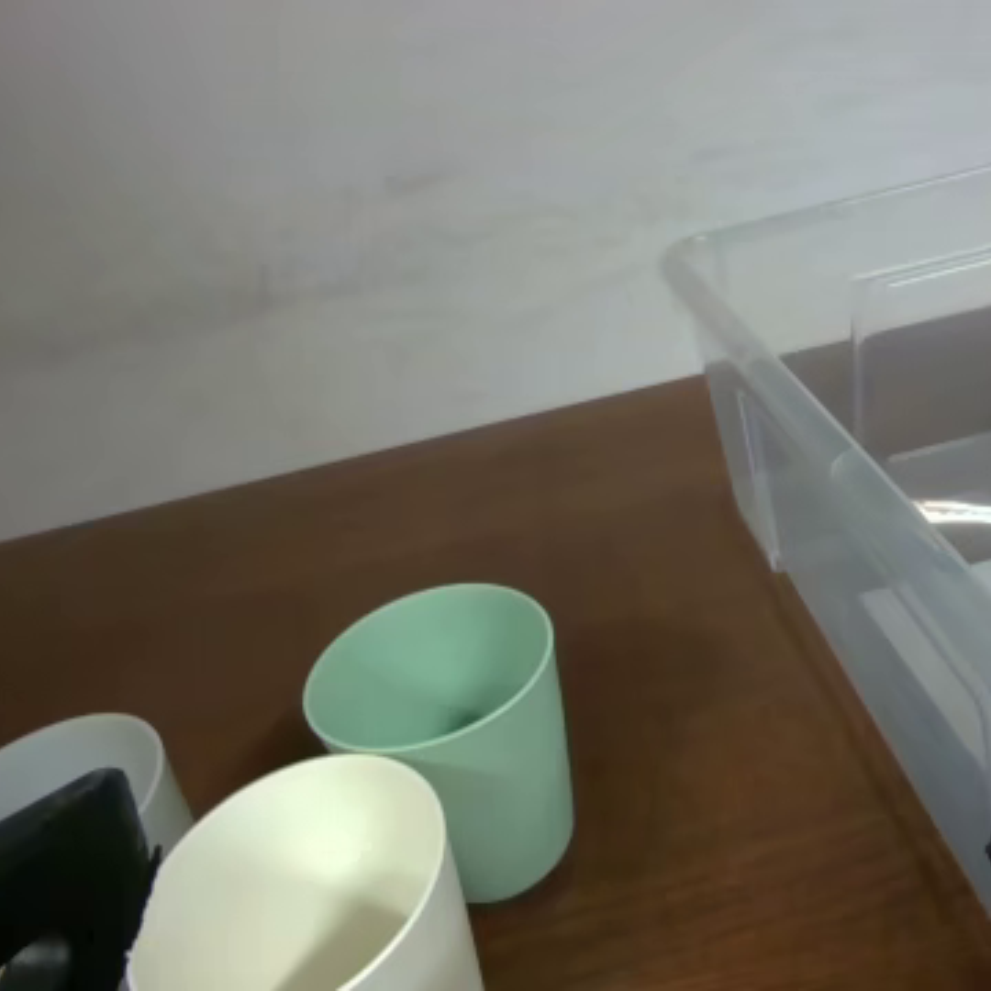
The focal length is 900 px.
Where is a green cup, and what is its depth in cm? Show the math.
Pixel: (433, 678)
Endpoints: (375, 611), (571, 827)
Apparent size = sqrt((571 - 375)^2 + (827 - 611)^2) = 292 px
Actual size: about 9.9 cm
Distance from the camera = focal length * actual size / apparent size = 900 * 9.9 / 292 = 30.5 cm
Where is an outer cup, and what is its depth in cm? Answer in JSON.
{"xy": [306, 898], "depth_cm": 25.5}
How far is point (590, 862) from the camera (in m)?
0.302
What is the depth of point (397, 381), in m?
0.615
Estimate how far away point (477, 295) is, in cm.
59.4
